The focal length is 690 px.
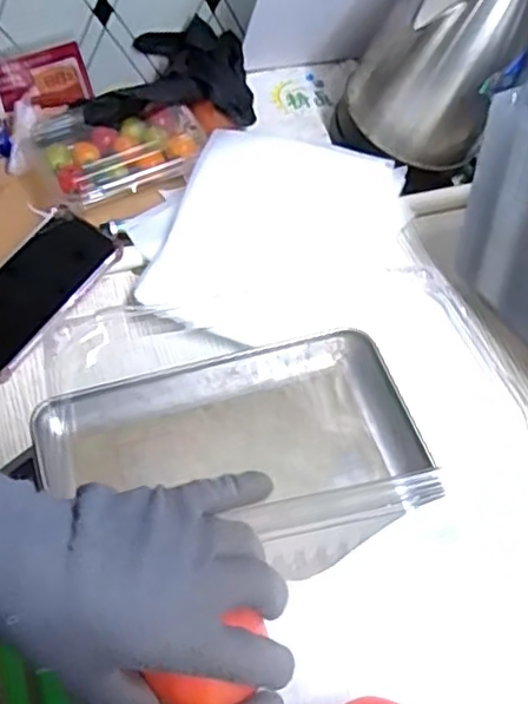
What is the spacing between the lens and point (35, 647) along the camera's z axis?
0.258 metres

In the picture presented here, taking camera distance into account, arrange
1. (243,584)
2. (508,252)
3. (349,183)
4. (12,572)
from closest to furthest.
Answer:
1. (12,572)
2. (243,584)
3. (508,252)
4. (349,183)

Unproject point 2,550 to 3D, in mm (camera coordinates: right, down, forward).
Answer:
(-103, 79, 258)

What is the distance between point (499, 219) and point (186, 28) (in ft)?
1.285

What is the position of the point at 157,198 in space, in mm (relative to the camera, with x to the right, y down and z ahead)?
(-111, -150, 713)

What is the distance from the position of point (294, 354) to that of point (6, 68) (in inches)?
19.25

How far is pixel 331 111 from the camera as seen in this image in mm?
830

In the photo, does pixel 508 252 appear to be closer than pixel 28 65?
Yes

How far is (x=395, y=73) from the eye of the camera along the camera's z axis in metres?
0.734

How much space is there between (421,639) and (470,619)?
0.036 metres

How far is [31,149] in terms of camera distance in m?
0.718

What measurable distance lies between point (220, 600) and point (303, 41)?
683 millimetres

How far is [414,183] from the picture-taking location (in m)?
0.733

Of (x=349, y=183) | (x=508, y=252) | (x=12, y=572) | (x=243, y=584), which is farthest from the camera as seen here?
(x=349, y=183)

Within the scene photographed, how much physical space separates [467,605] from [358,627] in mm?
72

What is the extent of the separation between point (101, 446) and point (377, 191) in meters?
0.420

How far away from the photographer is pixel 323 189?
0.711m

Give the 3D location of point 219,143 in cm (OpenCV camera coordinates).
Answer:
(-4.7, -20.3, 71.7)

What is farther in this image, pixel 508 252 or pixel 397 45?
pixel 397 45

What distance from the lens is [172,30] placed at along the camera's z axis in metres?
0.769

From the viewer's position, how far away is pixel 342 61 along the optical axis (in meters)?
0.855

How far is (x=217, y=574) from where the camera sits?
28.2 cm
